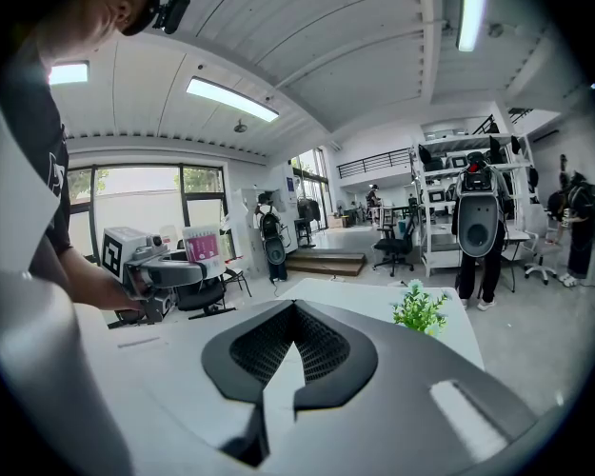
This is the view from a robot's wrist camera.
Prompt: From where this photo was taken, how far away is the surface at [356, 250]?
a) 9 ft
b) 5 ft
Response: a) 9 ft

Prompt: The surface at [422, 149] further away than the surface at [270, 289]?
a) Yes
b) No
Response: b) No

Prompt: Compare the surface at [247, 272] with the surface at [279, 287]: which one is closer to the camera?
a) the surface at [247, 272]
b) the surface at [279, 287]
Response: b) the surface at [279, 287]

Prompt: In three-dimensional space, how far apart are the surface at [356, 250] and the surface at [270, 289]?
a) 17 ft
b) 6 ft
c) 10 ft
Response: b) 6 ft

